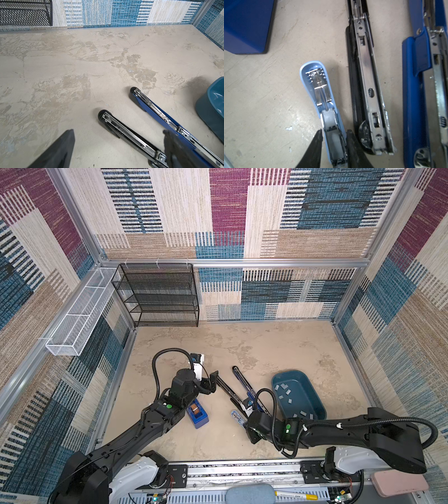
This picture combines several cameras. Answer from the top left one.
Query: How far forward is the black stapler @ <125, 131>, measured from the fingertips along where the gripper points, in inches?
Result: 3.8 in
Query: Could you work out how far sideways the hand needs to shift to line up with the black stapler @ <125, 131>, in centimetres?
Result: Right by 1.7 cm
